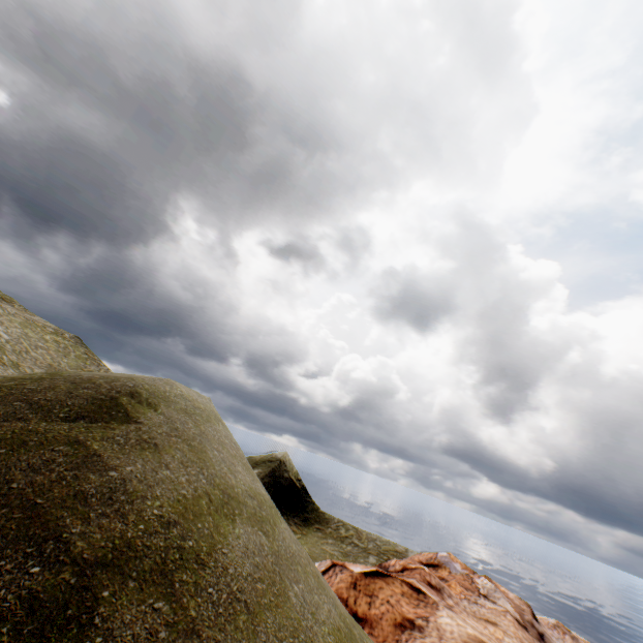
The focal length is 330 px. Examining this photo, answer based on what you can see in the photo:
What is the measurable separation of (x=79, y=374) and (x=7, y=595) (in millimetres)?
6023

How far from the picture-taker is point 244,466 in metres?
9.92

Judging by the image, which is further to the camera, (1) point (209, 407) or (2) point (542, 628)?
(2) point (542, 628)

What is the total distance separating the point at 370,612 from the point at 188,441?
10136mm

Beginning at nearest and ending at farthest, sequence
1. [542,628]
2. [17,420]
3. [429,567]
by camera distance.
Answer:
[17,420]
[429,567]
[542,628]

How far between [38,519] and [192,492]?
2417mm

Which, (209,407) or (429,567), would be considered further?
(429,567)

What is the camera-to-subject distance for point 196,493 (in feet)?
21.4

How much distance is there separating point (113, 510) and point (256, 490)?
458cm

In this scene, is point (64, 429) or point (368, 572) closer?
point (64, 429)

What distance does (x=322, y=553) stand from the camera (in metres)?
22.5

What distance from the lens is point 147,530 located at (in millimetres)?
5170

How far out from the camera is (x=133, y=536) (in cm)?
499

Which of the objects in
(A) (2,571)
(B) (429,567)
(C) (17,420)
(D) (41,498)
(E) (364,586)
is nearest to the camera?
(A) (2,571)

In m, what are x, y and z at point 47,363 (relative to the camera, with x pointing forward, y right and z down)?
(30.49, -25.15, 3.93)

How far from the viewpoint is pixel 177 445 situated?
7.35 meters

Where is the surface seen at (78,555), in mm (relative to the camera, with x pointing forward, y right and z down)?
(4390, -3233, 3122)

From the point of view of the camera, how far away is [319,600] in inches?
299

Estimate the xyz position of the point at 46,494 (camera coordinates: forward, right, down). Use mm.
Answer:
(4935, -4101, 2592)

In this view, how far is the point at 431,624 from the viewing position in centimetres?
1137

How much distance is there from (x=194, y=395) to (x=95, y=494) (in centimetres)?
560

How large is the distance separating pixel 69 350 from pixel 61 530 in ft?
131

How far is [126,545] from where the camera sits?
190 inches
